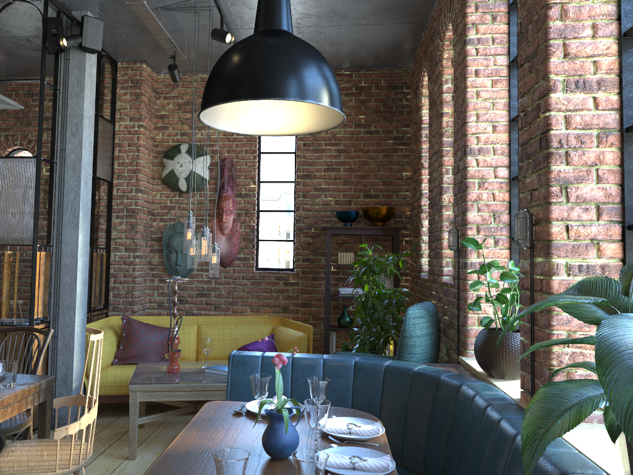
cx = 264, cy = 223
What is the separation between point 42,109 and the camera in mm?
4140

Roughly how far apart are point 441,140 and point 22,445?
3.21 m

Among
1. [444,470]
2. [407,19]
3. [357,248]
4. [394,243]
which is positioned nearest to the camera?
[444,470]

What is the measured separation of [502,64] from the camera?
125 inches

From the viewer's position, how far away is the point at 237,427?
227cm

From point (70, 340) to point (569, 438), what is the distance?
3.55 metres

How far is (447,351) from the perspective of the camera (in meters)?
3.57

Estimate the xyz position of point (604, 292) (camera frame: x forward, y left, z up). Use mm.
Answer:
(1503, -939, -191)

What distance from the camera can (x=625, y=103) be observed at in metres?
1.91

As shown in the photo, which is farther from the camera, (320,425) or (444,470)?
(444,470)

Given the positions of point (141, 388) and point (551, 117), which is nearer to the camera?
point (551, 117)

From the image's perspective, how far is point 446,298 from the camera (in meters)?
3.65

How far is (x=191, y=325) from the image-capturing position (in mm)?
5325

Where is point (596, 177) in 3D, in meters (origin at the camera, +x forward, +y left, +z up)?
(1.94, -1.18, 0.16)

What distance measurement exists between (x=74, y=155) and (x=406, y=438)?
10.5ft

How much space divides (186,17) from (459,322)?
3163mm

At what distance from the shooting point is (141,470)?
136 inches

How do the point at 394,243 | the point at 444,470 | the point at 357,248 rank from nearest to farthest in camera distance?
the point at 444,470 → the point at 394,243 → the point at 357,248

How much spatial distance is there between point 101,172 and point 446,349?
3491 mm

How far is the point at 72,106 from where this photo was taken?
436 cm

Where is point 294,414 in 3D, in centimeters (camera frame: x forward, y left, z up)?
(243, -13, -85)

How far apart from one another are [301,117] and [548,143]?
2.98 ft

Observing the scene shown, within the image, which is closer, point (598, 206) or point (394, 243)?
point (598, 206)
